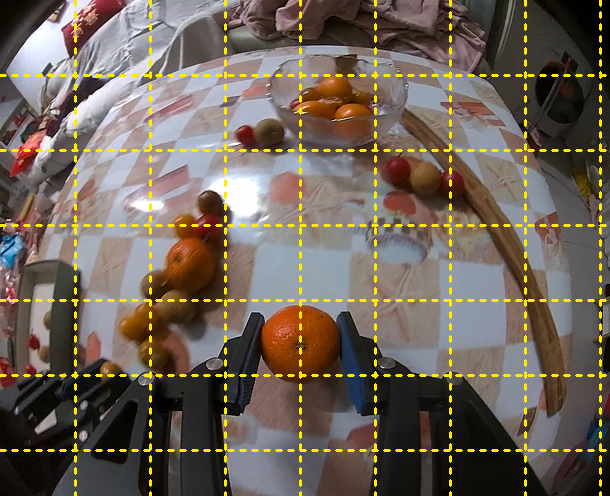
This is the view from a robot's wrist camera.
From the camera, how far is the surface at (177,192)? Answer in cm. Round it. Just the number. 20
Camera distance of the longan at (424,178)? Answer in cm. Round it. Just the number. 15
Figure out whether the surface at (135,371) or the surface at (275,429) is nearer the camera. surface at (275,429)
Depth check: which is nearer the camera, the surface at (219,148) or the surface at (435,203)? surface at (435,203)
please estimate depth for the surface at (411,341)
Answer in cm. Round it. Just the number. 13
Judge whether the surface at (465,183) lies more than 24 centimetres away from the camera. No
